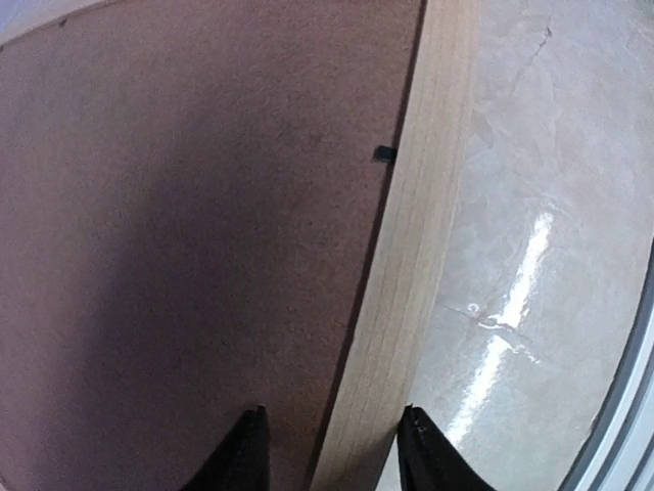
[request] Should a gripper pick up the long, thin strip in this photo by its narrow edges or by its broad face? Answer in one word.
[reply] Edges
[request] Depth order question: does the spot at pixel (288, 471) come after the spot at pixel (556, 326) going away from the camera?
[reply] No
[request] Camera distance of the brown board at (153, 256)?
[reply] 4.6 in
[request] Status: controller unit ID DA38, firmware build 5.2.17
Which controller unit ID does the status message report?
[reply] Unit ID DA38
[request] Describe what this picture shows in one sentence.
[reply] A close-up view past two dark gripper fingertips shows a brown panel with a pale wooden strip along its edge, next to a shiny, light-coloured tiled or stone-like surface with a grey metallic rail at the right.
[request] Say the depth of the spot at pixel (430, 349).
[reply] 6.2 in
